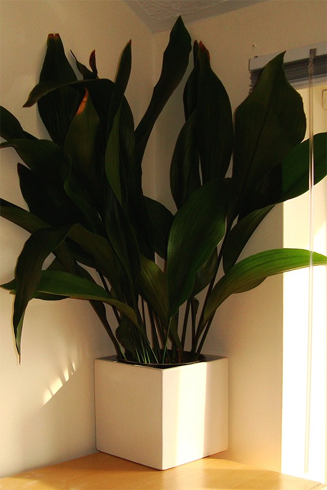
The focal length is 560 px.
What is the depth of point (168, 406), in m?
1.269
